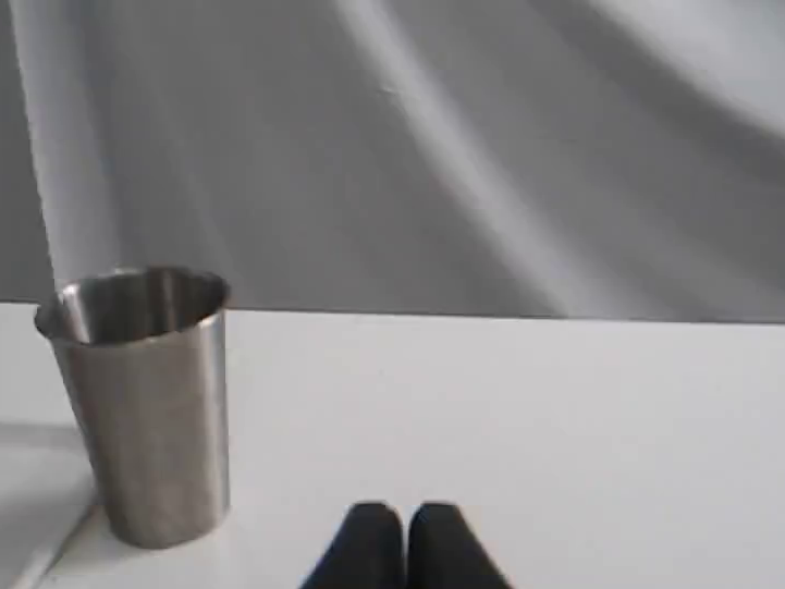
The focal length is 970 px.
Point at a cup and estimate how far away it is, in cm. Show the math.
Location: (130, 322)
Endpoints: (132, 269), (132, 544)
Size in the image = 544 - 269 = 275 px
Physical size: about 13.8 cm
Distance = focal length * physical size / size in the image = 970 * 13.8 / 275 = 48.7 cm
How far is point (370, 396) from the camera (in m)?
0.61
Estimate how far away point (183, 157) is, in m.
1.24
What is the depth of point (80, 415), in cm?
45.2
